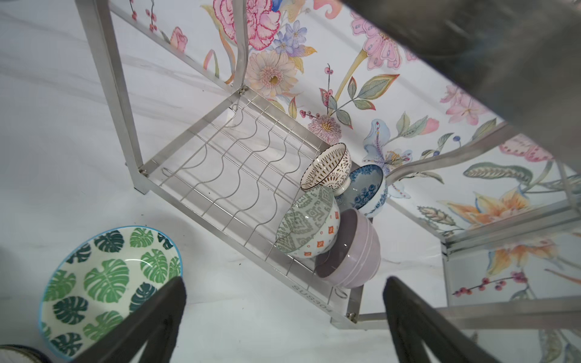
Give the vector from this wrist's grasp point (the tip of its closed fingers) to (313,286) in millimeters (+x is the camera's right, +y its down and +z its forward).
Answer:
(54, 136, 259)

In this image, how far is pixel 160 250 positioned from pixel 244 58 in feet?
1.113

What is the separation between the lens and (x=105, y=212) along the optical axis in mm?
299

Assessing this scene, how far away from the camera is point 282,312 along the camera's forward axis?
31.8 centimetres

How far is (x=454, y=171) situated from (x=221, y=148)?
1.753ft

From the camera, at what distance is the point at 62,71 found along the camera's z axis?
383mm

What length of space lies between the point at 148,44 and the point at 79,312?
0.539m

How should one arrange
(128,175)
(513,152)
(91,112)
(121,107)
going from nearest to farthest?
(121,107)
(128,175)
(91,112)
(513,152)

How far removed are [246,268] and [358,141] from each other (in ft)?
1.293

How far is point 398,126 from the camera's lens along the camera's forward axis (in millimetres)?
468

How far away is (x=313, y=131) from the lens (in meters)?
0.558

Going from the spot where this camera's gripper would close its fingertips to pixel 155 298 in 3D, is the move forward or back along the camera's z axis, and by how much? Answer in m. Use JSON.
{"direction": "back", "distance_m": 0.017}

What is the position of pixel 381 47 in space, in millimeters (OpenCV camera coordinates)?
(189, -225, 389)

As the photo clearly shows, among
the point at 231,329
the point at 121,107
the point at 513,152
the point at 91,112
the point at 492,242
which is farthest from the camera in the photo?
the point at 492,242

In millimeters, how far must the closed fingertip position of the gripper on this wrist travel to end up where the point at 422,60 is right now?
109

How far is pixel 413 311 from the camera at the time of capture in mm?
74

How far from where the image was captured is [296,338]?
30.8 centimetres

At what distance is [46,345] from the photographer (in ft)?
0.605

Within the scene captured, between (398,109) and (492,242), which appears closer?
(398,109)

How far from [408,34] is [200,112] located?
45.6 centimetres

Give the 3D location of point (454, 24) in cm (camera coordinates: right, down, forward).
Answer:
(6.1, -4.9, 7.2)

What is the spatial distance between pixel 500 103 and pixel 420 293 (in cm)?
48.7

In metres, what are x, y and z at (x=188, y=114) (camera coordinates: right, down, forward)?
(-0.207, -0.119, 0.444)

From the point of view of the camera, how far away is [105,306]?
0.242 m

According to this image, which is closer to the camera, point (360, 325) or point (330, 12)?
point (360, 325)

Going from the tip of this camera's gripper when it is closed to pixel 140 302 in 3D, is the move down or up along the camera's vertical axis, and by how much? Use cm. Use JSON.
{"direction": "down", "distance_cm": 10.4}

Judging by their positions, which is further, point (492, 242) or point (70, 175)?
point (492, 242)
